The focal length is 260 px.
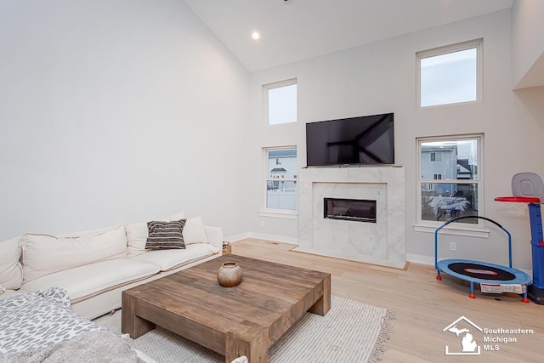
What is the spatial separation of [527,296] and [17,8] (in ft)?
20.2

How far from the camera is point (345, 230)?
4617mm

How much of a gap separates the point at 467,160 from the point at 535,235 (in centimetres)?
133

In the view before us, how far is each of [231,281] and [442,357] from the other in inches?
65.5

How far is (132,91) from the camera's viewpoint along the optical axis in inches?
146

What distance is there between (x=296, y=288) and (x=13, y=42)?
370cm

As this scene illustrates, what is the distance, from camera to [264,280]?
93.0 inches

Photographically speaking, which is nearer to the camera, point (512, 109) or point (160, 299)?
point (160, 299)

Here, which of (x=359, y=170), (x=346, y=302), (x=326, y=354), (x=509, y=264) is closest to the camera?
(x=326, y=354)

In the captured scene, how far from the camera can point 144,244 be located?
3371mm

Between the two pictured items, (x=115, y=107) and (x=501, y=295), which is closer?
(x=501, y=295)

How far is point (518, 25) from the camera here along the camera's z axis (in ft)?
10.3

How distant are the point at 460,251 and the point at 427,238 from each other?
42cm

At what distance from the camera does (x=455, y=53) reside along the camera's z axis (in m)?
3.93

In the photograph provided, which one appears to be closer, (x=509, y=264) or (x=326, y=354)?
(x=326, y=354)

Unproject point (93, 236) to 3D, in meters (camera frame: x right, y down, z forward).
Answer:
(-2.00, 0.62, 2.94)

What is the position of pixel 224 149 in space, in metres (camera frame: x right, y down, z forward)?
(-0.94, -0.64, 5.22)

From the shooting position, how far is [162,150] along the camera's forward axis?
411cm

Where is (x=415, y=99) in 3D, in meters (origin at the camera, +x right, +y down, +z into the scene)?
(2.23, -1.29, 4.08)

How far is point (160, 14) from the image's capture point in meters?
4.07

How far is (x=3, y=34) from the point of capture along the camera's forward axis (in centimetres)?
262

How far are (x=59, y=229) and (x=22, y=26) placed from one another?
2202 millimetres

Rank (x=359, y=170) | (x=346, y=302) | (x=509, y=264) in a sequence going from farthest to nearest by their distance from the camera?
(x=359, y=170)
(x=509, y=264)
(x=346, y=302)
